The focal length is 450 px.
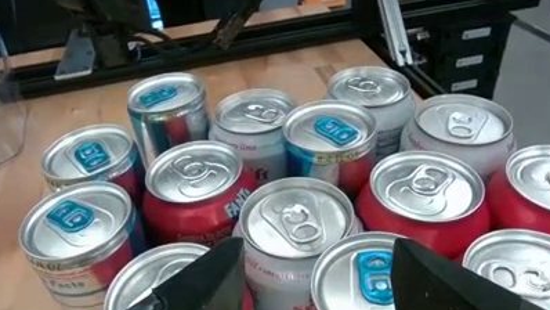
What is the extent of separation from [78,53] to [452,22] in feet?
1.834

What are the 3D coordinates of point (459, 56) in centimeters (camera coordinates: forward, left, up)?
(70.2, -28.3, 15.1)

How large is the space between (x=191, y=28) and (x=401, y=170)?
603 millimetres

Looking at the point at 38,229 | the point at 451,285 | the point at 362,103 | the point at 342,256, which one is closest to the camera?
the point at 451,285

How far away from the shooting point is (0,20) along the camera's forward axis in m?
0.871

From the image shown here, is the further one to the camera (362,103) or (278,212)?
(362,103)

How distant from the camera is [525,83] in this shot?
2248mm

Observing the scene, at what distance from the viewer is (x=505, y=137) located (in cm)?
24.9

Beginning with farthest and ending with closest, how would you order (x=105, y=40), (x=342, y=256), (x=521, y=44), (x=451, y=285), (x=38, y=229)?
(x=521, y=44) → (x=105, y=40) → (x=38, y=229) → (x=342, y=256) → (x=451, y=285)

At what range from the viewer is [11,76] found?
0.530m

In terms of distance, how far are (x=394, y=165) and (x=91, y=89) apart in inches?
19.66

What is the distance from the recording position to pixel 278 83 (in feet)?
1.914

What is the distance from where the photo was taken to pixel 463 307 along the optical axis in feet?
0.228

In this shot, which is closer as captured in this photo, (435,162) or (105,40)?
(435,162)

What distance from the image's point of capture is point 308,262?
190 millimetres

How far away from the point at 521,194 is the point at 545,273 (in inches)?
1.89

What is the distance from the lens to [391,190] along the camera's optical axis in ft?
0.738

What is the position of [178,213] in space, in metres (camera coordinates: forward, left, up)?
(0.221, 0.048, -0.030)

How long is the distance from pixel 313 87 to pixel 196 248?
40.0 cm

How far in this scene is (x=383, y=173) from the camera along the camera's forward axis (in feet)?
0.767

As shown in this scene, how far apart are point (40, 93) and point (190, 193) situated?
480 millimetres

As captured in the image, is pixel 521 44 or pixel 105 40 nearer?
pixel 105 40

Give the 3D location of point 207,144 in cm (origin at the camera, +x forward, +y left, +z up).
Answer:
(25.8, 3.9, 0.6)
